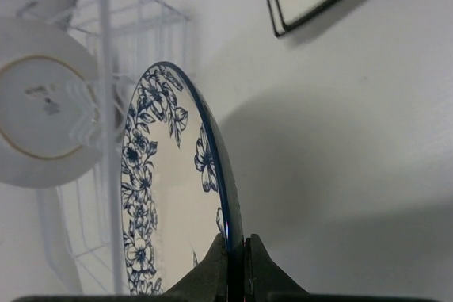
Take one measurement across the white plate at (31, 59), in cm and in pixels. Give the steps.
Actual size ≈ 20.8 cm
Opposite edges: (40, 22), (40, 187)
Size in the image = 187 − 22 = 165 px
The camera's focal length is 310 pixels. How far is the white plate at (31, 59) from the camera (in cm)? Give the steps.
Depth = focal length × actual size ÷ size in the image = 310 × 20.8 ÷ 165 = 39.1 cm
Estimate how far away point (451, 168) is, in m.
0.190
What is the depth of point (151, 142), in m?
0.232
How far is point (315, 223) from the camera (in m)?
0.262
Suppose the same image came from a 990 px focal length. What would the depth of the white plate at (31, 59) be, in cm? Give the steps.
Depth = focal length × actual size ÷ size in the image = 990 × 20.8 ÷ 165 = 124.8 cm
